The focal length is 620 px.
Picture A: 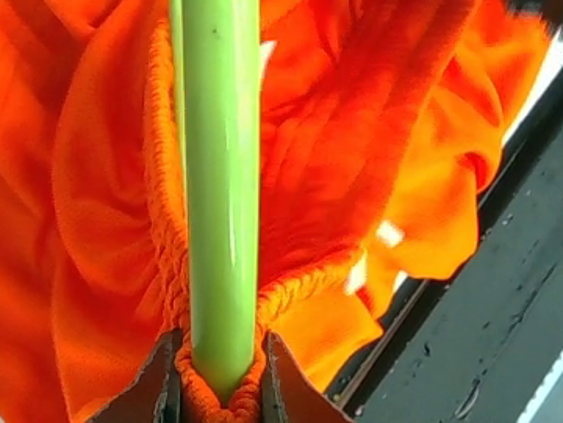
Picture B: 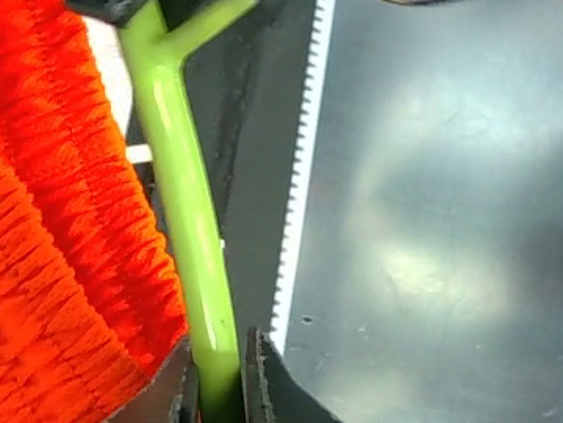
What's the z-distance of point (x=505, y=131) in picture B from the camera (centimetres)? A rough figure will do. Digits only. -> 63
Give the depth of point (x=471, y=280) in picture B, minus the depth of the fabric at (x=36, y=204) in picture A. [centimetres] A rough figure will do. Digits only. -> 35
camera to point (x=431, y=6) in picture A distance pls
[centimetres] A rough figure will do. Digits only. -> 28
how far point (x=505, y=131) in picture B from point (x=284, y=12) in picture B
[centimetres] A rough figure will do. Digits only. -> 25
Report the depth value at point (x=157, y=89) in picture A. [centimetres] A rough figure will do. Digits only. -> 20
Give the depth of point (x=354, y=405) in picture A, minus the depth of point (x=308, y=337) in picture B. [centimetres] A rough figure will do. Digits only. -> -15
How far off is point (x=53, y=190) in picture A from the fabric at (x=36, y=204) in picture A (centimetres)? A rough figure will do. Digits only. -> 2
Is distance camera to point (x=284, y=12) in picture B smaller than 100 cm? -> Yes.
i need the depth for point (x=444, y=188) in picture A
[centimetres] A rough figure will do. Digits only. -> 32
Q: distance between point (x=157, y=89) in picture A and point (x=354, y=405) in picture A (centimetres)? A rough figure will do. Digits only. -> 23
